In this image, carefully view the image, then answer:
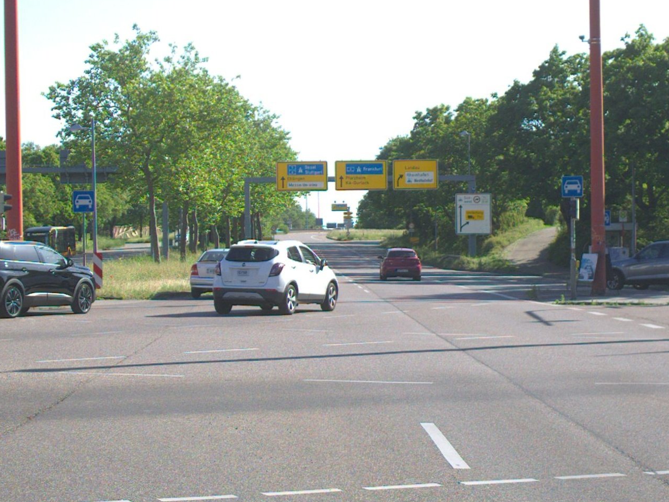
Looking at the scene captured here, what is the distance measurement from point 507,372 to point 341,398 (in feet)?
13.2

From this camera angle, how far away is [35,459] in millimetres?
12877

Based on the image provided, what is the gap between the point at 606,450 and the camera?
13.9 m

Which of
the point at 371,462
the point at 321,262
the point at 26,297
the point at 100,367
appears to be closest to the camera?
the point at 371,462

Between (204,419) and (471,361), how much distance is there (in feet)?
27.0

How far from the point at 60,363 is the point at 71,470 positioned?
1074cm

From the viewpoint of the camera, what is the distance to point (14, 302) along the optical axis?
3721 centimetres

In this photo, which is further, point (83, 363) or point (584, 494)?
point (83, 363)

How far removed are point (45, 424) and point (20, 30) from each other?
33.6m

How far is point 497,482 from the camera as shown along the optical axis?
1205 cm

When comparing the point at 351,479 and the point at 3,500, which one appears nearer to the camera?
the point at 3,500

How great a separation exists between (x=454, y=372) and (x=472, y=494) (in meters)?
10.2

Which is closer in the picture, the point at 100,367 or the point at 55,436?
the point at 55,436

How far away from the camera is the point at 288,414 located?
16.4 metres

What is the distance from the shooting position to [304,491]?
11.5m

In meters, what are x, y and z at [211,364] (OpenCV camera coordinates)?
(-1.57, 1.42, 22.90)

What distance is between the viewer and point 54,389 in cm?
1881

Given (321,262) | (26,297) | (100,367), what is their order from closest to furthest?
1. (100,367)
2. (26,297)
3. (321,262)

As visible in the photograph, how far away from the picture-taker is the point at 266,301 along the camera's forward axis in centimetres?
3917

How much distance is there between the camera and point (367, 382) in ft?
66.3

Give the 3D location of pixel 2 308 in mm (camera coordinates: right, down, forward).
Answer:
(-6875, 1171, 37176)

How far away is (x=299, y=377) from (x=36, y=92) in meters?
28.7

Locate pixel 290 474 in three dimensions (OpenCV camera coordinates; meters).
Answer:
(-0.30, 1.51, 12.32)
